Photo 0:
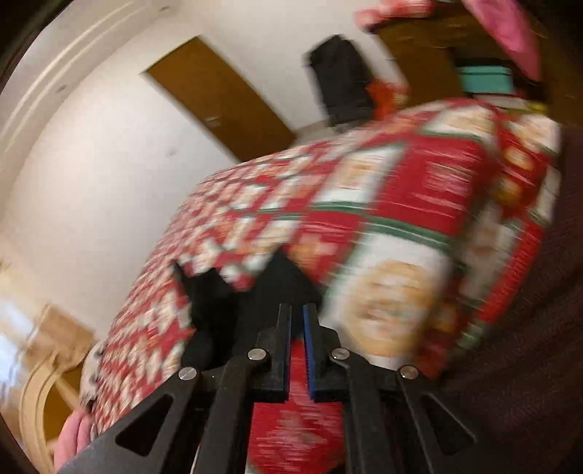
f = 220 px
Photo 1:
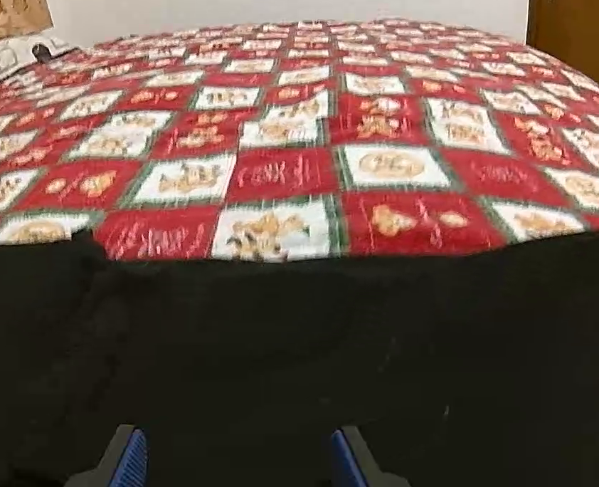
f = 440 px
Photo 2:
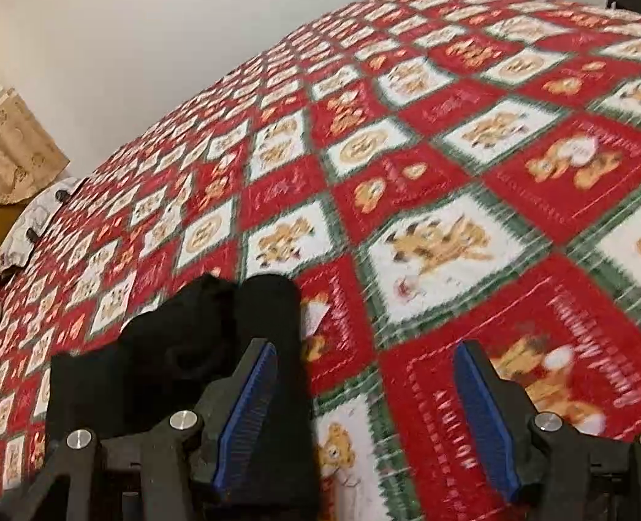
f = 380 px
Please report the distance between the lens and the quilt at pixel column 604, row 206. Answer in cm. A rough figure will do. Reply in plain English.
Maybe 14 cm.
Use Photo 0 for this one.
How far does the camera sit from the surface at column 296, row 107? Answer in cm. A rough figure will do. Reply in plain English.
Looks like 230 cm.
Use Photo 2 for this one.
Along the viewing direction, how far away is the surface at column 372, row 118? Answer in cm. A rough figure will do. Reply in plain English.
The camera is 41 cm from the surface at column 372, row 118.
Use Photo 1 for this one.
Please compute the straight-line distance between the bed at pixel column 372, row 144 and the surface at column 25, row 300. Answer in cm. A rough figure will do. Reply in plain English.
31 cm
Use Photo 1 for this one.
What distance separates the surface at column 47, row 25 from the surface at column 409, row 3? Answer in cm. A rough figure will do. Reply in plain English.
About 175 cm.
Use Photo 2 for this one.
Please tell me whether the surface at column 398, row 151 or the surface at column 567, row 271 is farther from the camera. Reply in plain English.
That would be the surface at column 398, row 151.
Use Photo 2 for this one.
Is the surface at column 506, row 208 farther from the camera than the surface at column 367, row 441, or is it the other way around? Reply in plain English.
The surface at column 506, row 208 is further.
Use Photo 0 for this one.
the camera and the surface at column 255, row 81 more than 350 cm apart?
no
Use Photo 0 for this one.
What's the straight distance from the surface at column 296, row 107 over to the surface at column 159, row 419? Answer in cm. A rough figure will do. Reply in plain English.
I'd say 287 cm.
